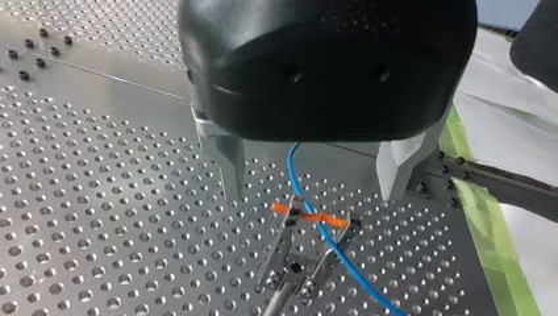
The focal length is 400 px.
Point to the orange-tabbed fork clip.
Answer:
(307, 217)

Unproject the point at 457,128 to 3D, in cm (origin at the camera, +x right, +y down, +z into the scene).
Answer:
(26.4, -6.4, 61.0)

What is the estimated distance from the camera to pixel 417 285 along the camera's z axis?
37.1 centimetres

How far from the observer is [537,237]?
1.531ft

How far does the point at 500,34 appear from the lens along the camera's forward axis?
106.5cm

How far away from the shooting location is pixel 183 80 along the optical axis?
1.647 feet

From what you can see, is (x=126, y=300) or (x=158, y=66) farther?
(x=158, y=66)

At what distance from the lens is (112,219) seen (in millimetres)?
337

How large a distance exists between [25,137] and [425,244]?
1.316 ft

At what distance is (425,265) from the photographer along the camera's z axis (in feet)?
1.286

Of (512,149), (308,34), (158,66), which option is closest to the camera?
(308,34)

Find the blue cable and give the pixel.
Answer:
(337, 249)

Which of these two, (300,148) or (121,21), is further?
(121,21)

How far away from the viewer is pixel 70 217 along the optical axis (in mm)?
327

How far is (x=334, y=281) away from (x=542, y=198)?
37.8 cm

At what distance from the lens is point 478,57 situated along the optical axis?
90.0cm

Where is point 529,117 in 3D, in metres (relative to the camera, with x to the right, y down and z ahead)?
(0.443, -0.095, 0.723)

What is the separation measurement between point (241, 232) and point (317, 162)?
0.468ft

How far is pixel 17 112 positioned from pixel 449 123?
0.558 m
